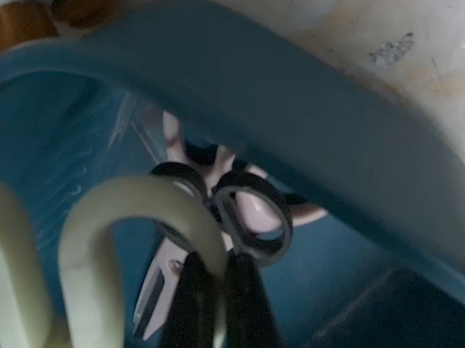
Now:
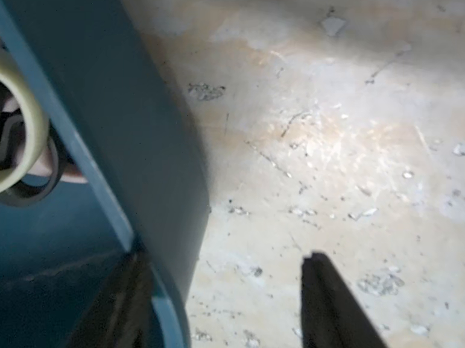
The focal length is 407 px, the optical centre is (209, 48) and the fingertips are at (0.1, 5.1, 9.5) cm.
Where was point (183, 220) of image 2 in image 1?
[453, 204]
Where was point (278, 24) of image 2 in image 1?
out of view
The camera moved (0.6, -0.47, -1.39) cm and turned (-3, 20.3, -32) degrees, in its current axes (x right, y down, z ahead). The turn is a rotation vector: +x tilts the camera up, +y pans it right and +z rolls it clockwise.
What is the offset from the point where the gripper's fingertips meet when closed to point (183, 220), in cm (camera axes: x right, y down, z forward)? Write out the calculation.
Same point in image 1: (453, 204)
Lens distortion: small, but non-square pixels can throw off triangulation
Depth by eye ≈ 12.6 cm
Right of the camera ≈ -0.8 cm
Down from the camera ≈ 5.0 cm
Offset = (right, down, depth) − fingertips = (-0.8, 5.0, 12.6) − (0.1, 5.1, 9.5) = (-0.9, -0.1, 3.1) cm
Between the fingers? no
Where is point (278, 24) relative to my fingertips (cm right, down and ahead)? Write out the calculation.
Same point in image 1: out of view, so can't triangulate
Depth by eye ≈ 13.9 cm
Right of the camera = (x − centre x) × depth / focal length = (278 − 209) × 13.9 / 407 = 2.4 cm
Down from the camera = (y − centre y) × depth / focal length = (24 − 48) × 13.9 / 407 = -0.8 cm
Offset = (right, down, depth) − fingertips = (2.4, -0.8, 13.9) − (0.1, 5.1, 9.5) = (2.3, -5.9, 4.4) cm
Between the fingers? no
